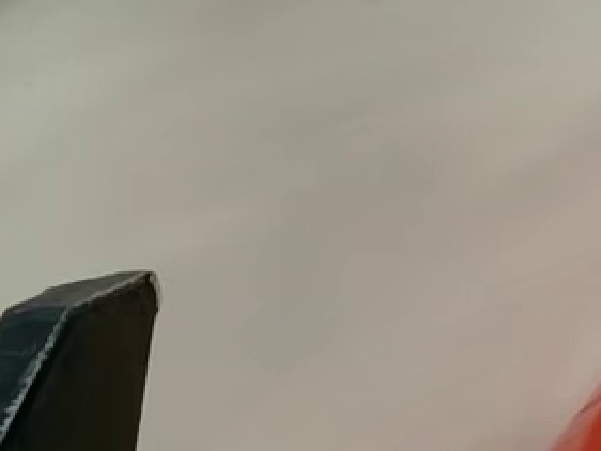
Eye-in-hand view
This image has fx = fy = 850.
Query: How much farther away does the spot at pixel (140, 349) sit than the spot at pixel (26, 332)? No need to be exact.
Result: around 24 millimetres
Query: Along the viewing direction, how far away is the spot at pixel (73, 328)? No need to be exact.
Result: around 76 millimetres
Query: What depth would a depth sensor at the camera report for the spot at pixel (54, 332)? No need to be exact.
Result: around 74 millimetres
